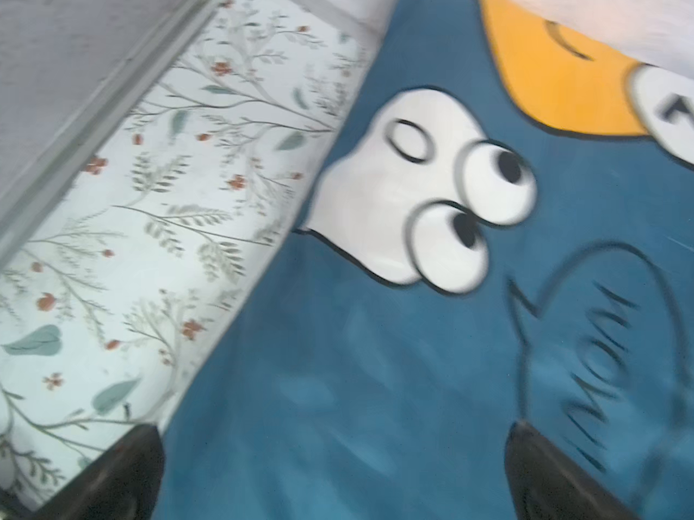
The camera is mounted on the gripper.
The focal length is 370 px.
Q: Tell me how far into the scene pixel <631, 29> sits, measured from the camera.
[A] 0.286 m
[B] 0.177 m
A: [A]
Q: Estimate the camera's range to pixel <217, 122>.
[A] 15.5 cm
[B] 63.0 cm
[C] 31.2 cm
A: [C]
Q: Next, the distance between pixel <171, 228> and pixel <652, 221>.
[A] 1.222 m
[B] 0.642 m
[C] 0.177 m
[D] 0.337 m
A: [D]
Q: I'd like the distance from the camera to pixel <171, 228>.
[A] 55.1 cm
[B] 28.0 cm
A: [B]
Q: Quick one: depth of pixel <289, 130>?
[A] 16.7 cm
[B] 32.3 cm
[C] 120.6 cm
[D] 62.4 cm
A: [B]
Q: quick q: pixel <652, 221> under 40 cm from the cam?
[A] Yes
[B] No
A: [A]
